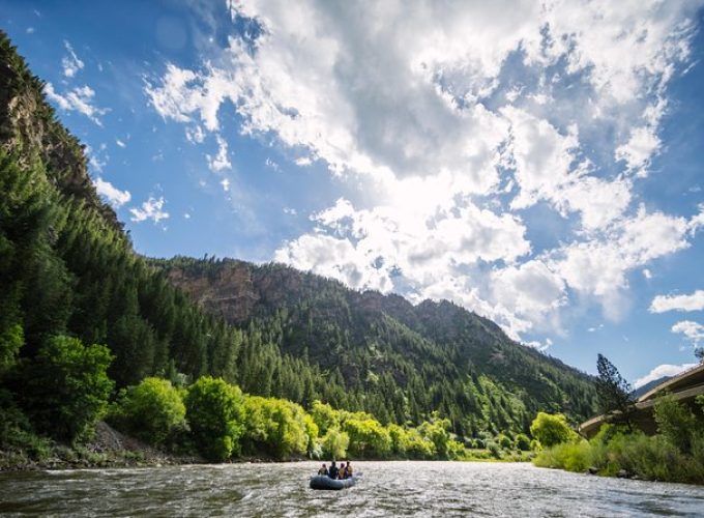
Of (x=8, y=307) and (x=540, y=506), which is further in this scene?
(x=8, y=307)

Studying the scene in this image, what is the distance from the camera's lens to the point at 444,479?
57500 mm

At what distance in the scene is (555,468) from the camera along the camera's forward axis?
255 feet

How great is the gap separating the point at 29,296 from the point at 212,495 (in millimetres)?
55585

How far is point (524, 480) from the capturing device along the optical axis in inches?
2126

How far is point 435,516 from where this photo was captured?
78.2ft

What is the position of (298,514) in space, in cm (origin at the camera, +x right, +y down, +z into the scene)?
(-318, 1523, 2361)

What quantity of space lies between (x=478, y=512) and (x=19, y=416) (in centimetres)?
4708

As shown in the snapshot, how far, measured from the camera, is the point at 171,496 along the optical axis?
91.8ft

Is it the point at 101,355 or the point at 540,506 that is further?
the point at 101,355

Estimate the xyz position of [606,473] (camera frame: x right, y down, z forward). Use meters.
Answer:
(32.90, 27.81, 51.22)

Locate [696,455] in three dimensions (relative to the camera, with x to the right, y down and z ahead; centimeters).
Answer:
(3113, 1774, 3578)

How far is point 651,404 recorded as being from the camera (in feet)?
168

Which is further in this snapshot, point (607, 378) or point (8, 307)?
point (607, 378)

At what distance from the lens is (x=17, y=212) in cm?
6750

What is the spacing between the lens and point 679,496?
2927 centimetres

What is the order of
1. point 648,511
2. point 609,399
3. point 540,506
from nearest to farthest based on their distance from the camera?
point 648,511 < point 540,506 < point 609,399

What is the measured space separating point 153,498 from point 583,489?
3754 centimetres

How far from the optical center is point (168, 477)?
136 ft

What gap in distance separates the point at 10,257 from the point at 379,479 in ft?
201

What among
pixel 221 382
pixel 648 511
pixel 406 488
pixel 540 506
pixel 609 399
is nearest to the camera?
pixel 648 511

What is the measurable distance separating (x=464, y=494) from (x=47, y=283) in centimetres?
7209

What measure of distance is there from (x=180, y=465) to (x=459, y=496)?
4403 centimetres
